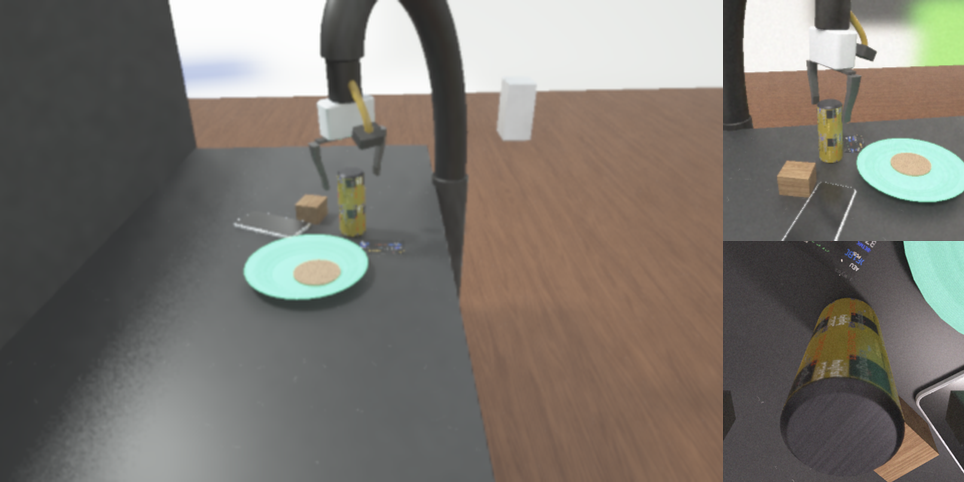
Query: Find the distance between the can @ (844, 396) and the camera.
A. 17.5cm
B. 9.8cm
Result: B.
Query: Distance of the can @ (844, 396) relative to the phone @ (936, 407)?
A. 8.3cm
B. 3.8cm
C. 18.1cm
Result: C.
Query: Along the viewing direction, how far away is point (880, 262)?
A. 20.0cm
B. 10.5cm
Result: A.
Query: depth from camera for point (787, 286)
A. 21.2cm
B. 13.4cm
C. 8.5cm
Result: A.
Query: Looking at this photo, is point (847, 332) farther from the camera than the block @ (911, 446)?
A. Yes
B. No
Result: B.
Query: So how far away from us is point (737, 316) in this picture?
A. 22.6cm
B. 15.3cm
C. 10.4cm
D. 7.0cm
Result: A.
